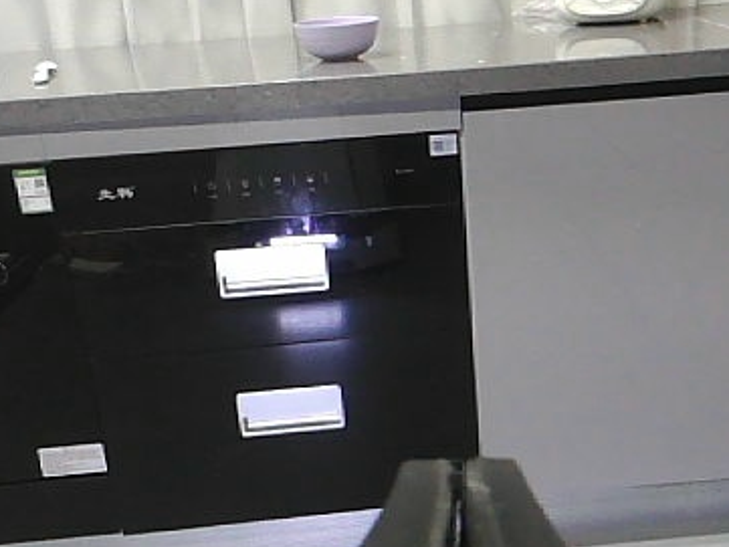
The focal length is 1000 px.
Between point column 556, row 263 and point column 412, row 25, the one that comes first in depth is point column 556, row 263.
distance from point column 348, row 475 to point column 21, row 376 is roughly 0.52 m
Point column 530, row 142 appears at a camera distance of 1.43 m.
